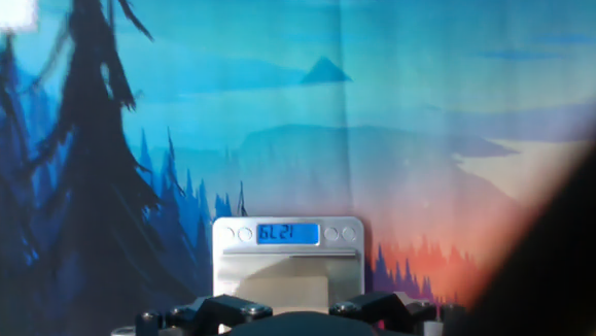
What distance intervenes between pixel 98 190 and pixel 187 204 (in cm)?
6.7

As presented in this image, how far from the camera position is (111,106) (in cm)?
34.1

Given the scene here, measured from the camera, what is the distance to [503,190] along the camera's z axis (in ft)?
1.059

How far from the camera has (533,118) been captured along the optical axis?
1.050 ft

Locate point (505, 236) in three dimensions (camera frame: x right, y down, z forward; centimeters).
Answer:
(14.5, 4.8, 32.3)

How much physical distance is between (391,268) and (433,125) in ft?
0.347

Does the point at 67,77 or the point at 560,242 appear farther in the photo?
the point at 67,77

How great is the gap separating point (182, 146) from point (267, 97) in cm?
7.1

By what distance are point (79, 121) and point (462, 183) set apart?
0.913 feet

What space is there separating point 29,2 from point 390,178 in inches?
11.41

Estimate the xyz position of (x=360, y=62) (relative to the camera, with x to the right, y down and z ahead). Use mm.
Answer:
(44, -75, 328)

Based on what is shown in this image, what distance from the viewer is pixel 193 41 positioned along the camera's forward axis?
1.100ft

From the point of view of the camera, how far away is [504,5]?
319mm

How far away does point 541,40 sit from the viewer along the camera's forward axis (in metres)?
0.318

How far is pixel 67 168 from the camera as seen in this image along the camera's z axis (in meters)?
0.345

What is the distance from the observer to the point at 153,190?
34.2cm

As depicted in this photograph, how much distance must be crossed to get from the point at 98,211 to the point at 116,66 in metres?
0.106

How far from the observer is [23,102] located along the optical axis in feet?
1.133

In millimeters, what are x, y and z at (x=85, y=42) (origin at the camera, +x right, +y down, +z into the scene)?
(-153, -90, 340)

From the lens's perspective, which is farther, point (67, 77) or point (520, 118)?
point (67, 77)
